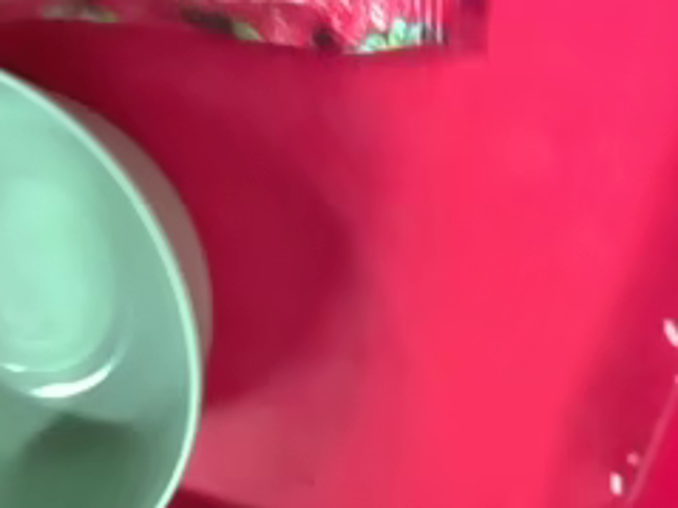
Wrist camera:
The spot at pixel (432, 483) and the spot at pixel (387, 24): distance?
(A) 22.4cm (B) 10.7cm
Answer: (B) 10.7cm
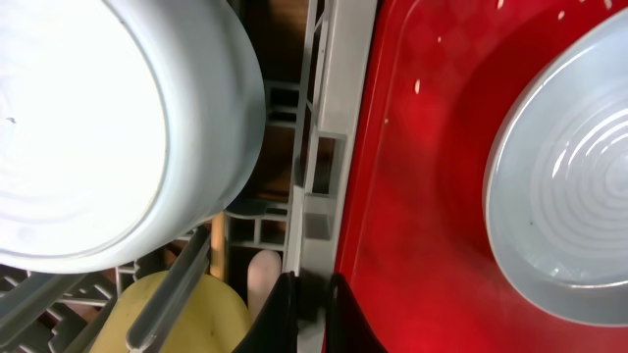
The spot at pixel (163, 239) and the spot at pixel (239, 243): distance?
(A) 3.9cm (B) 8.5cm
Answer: (B) 8.5cm
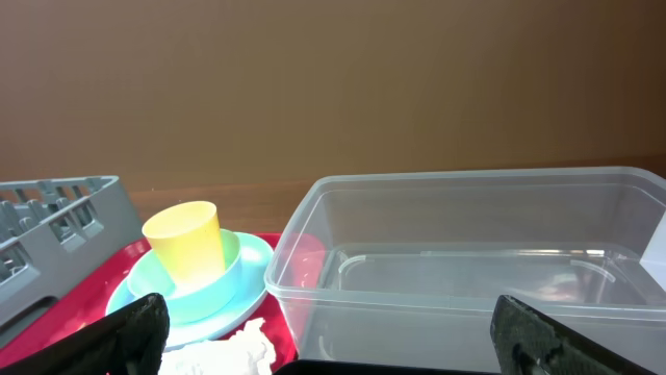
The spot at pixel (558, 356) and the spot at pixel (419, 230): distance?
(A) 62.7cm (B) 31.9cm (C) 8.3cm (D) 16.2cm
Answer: (B) 31.9cm
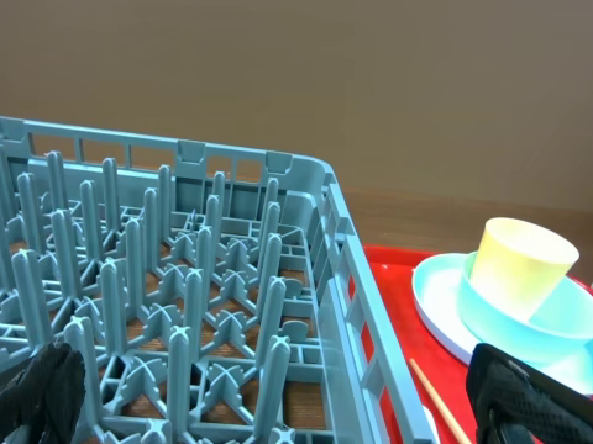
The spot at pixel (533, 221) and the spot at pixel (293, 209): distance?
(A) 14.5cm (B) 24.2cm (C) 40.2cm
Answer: (C) 40.2cm
